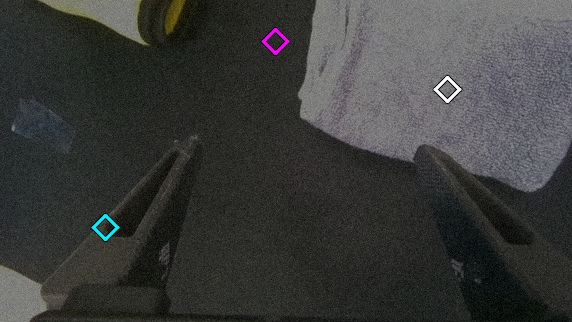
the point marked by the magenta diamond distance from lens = 21.9 cm
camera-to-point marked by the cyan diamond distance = 7.9 cm
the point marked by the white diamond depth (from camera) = 16.2 cm
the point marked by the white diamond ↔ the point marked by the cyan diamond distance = 17.4 cm
